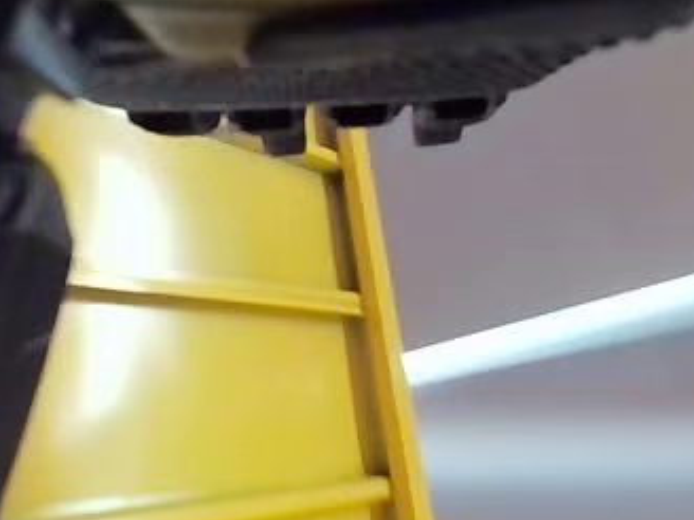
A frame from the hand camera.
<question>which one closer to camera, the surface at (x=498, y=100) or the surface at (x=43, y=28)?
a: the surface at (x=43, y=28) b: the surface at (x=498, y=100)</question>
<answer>a</answer>
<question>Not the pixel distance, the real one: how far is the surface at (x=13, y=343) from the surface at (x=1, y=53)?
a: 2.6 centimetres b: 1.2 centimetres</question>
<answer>a</answer>
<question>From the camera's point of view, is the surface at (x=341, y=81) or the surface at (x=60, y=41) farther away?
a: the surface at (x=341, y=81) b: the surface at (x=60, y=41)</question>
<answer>a</answer>
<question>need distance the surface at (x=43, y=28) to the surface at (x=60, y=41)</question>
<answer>0.2 centimetres</answer>
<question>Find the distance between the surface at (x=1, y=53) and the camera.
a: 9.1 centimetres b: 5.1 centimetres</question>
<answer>b</answer>
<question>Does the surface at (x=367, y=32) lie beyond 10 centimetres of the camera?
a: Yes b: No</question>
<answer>b</answer>
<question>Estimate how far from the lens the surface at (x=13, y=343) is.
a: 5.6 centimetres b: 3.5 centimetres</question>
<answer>a</answer>
